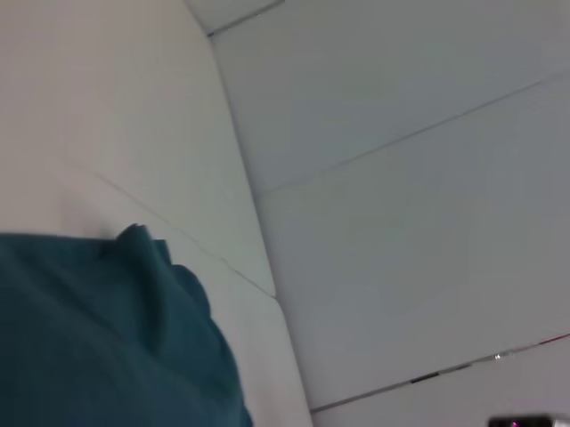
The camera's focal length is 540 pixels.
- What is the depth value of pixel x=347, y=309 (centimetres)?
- 86.3 cm
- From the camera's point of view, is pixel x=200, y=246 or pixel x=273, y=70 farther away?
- Pixel x=273, y=70
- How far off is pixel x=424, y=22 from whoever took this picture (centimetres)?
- 98.5 cm
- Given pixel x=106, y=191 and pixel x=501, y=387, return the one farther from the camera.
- Pixel x=501, y=387
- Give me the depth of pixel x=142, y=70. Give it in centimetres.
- 66.3 cm
